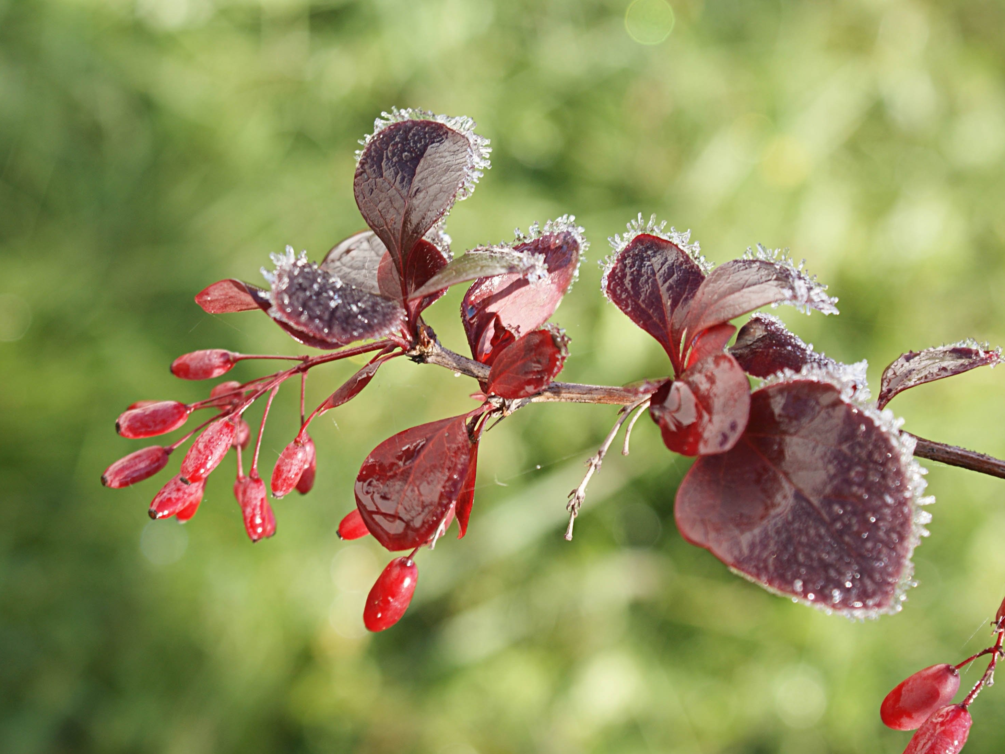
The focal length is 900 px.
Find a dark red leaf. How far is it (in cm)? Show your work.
Location: (811, 501)
Endpoints: (701, 458), (911, 568)
Apparent span = √((911 - 701)² + (568 - 458)²) = 237 px
True span ≈ 2.5 cm
Depth = focal length · true span / apparent span = 900 · 2.5 / 237 = 9.5 cm
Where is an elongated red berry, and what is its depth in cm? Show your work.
Location: (919, 697)
Endpoints: (884, 722), (955, 671)
Apparent span = √((955 - 884)² + (722 - 671)²) = 87 px
True span ≈ 1.1 cm
Depth = focal length · true span / apparent span = 900 · 1.1 / 87 = 11.4 cm
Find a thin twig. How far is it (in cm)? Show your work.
Location: (593, 468)
Endpoints: (565, 535), (638, 402)
Apparent span = √((638 - 565)² + (535 - 402)²) = 152 px
True span ≈ 2.0 cm
Depth = focal length · true span / apparent span = 900 · 2.0 / 152 = 11.8 cm
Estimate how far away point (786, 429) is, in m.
0.096
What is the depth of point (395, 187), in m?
0.116
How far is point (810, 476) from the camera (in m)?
0.094
